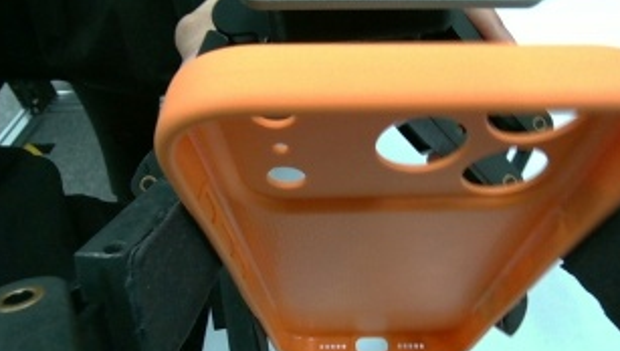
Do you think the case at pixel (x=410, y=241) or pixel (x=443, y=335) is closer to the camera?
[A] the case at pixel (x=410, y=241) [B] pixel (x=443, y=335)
A
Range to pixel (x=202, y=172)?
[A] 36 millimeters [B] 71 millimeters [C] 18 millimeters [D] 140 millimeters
B
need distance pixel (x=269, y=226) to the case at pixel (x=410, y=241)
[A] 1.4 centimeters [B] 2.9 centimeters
B
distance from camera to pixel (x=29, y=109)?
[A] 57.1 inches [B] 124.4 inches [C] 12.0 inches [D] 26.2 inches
A
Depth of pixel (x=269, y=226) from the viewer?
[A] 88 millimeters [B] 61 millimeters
A
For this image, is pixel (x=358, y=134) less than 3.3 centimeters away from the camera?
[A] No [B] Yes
A
